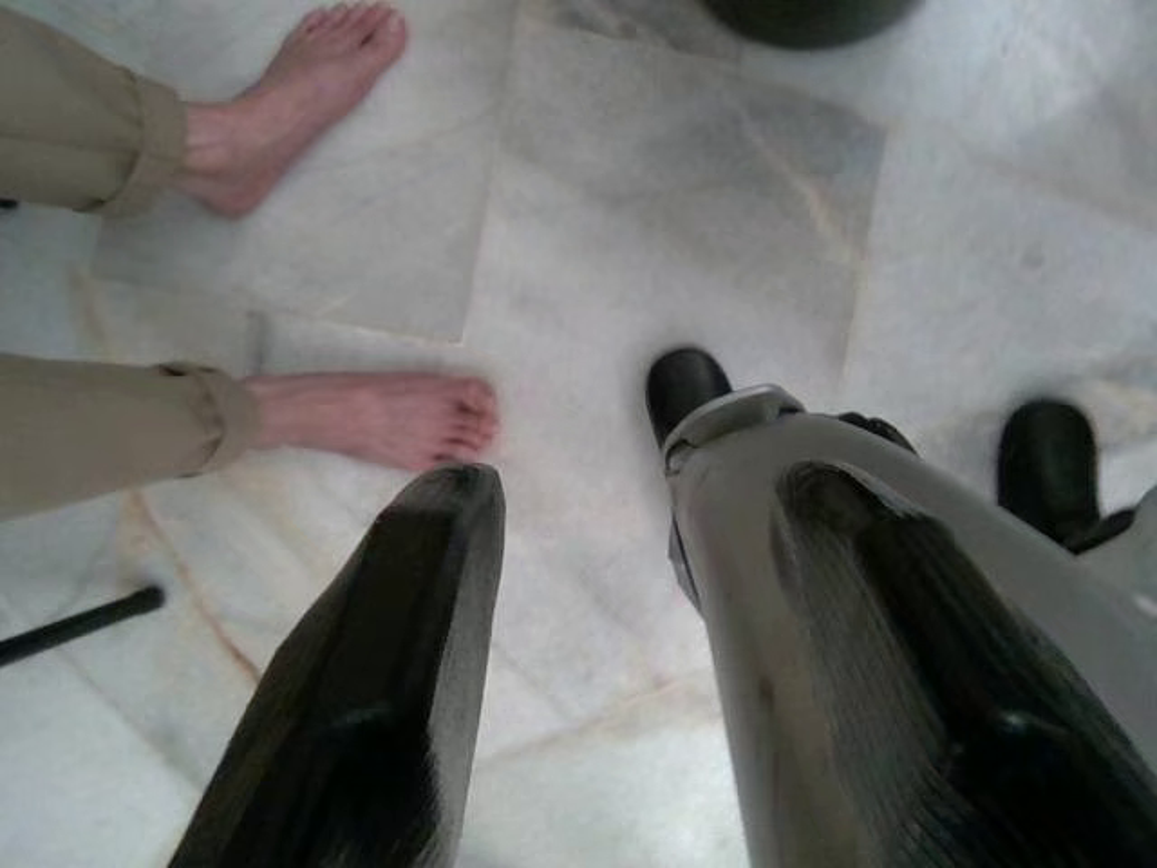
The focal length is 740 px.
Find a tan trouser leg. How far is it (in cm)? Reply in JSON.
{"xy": [91, 131], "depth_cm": 51.0}
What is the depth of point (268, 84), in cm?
64.1
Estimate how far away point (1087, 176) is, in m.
0.60
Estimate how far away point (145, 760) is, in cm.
72.6
